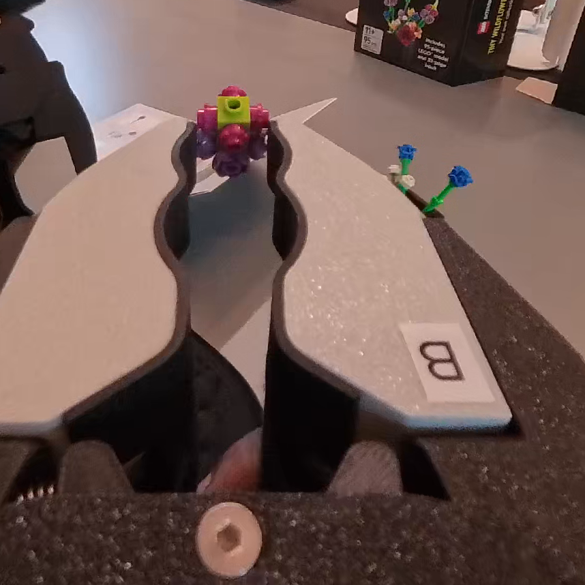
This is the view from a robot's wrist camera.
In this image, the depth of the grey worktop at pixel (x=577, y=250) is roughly 33.2 centimeters.
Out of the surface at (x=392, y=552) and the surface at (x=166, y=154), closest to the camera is the surface at (x=392, y=552).
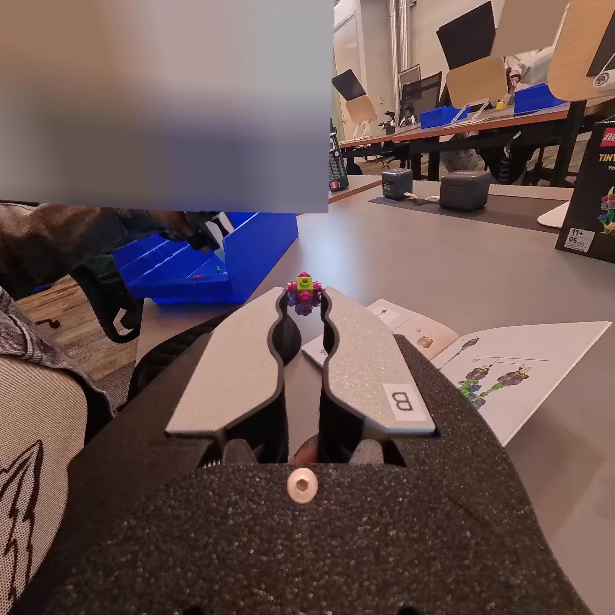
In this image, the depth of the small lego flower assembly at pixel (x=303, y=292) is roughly 13.1 centimeters.
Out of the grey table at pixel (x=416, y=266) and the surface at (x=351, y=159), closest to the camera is the grey table at pixel (x=416, y=266).
